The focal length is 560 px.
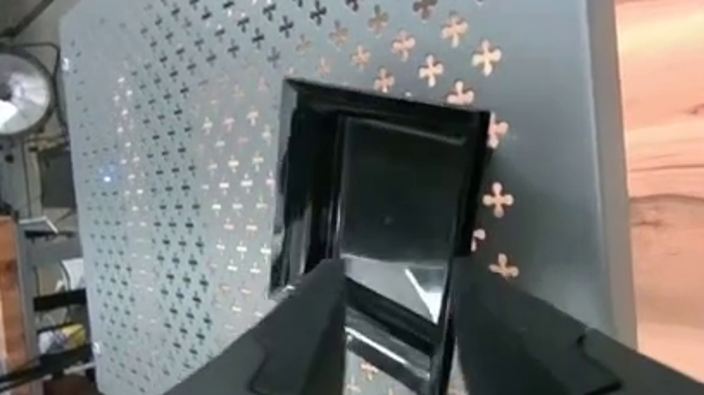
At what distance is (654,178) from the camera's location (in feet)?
0.795

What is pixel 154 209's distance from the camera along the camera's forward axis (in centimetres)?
26.3

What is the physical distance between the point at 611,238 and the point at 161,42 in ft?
0.655

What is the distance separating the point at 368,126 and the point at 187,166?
11.9 cm

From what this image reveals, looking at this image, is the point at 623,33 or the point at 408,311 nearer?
the point at 408,311

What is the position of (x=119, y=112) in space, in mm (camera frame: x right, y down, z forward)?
(-116, -42, 280)

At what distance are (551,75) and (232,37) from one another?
124 millimetres

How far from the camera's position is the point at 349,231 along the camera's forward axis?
0.147m

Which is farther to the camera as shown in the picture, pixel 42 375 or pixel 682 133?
pixel 42 375

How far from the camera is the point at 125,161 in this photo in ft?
0.929

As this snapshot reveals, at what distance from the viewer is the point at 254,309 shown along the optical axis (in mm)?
207

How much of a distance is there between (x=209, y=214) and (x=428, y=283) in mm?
121

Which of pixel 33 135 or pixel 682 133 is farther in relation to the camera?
pixel 33 135

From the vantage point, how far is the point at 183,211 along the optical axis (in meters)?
0.241

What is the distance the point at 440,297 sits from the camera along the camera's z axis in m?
0.127

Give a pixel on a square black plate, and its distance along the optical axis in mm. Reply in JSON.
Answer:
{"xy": [387, 214], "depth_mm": 138}

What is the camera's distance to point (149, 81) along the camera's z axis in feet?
0.827

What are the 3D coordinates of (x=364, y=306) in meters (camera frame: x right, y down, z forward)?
(0.003, 0.027, 0.140)
